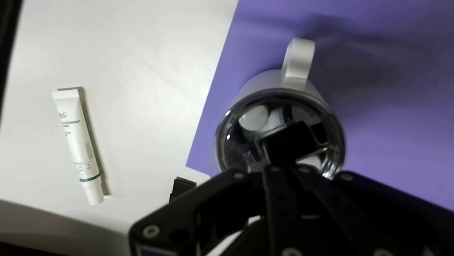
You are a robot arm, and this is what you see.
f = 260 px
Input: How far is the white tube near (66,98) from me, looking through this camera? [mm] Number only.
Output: 291
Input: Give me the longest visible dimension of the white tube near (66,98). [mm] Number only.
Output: 141
